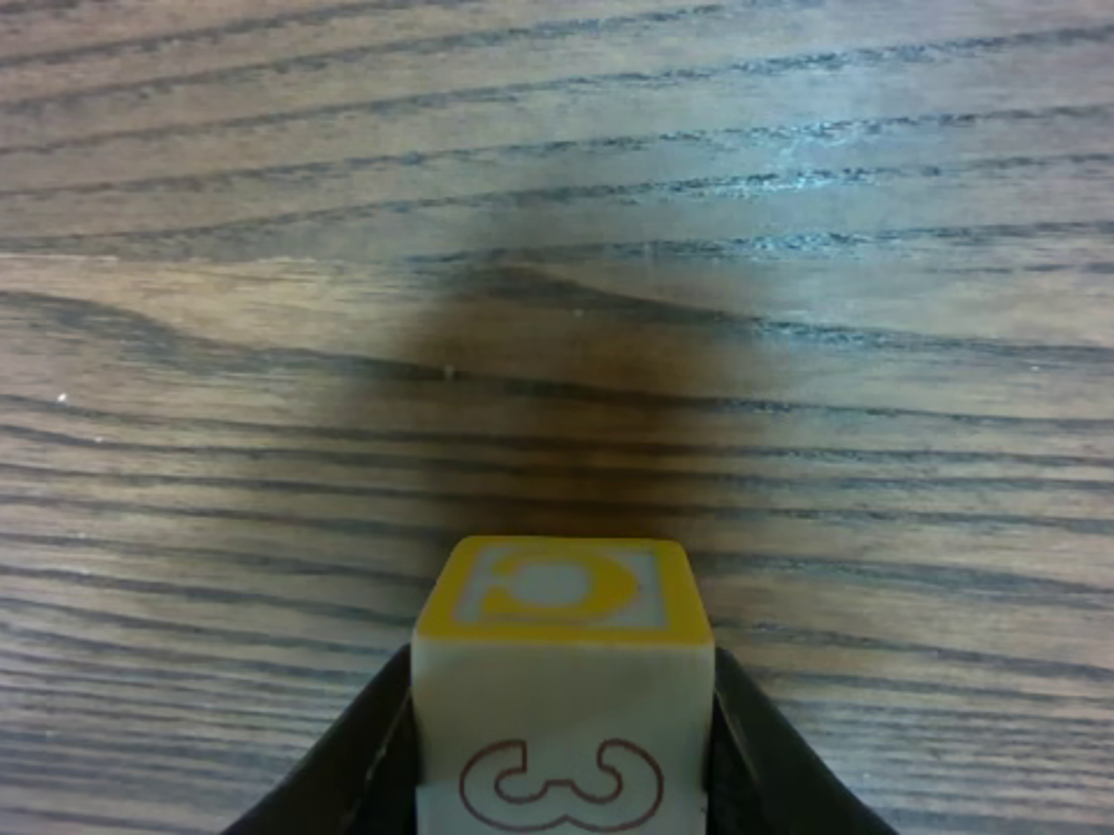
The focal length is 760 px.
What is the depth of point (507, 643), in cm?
7.4
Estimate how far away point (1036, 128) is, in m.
0.093
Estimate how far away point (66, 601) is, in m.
0.113
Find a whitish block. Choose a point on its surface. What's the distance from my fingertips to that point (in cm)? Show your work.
Where the fingertips would meet: at (557, 690), depth: about 9.5 cm
Whitish block: at (562, 657), depth: about 7.3 cm
Forward = object depth - fingertip depth = 7.3 - 9.5 = -2.2 cm
Right of the fingertips: about 0.1 cm
Down from the fingertips: about -1.1 cm
Distance = sqrt(forward^2 + right^2 + down^2) = sqrt((-2.2)^2 + 0.1^2 + (-1.1)^2) = 2.5 cm
